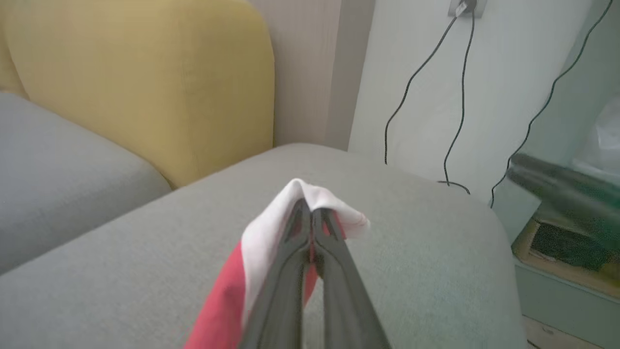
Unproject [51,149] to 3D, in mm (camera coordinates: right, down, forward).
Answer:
(-642, -90, 552)

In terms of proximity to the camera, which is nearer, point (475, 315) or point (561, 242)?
point (475, 315)

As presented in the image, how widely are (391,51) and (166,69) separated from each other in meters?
0.654

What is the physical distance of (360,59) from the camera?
761 mm

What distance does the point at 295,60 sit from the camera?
649mm

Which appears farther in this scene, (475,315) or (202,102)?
(202,102)

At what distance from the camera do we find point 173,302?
226mm

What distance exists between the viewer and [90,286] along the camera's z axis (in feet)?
0.776

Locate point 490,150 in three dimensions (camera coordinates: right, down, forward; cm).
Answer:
(56.9, -11.0, 73.3)

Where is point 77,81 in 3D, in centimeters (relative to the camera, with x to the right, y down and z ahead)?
(-66.0, -29.6, 63.5)

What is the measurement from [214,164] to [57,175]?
0.993ft

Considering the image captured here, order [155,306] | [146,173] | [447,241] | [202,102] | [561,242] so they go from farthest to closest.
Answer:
[561,242] → [146,173] → [202,102] → [447,241] → [155,306]

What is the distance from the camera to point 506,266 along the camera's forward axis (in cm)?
33.8

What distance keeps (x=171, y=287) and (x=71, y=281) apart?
113 millimetres

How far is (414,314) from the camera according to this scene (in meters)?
0.249

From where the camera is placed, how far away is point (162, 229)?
0.326 m

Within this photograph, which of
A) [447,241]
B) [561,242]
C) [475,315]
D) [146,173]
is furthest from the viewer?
[561,242]

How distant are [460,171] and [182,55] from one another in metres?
0.864

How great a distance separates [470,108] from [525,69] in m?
0.159

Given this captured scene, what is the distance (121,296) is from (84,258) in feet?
0.322

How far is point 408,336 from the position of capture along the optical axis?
228 mm

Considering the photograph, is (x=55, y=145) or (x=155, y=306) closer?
(x=155, y=306)

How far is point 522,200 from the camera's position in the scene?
2.151 ft
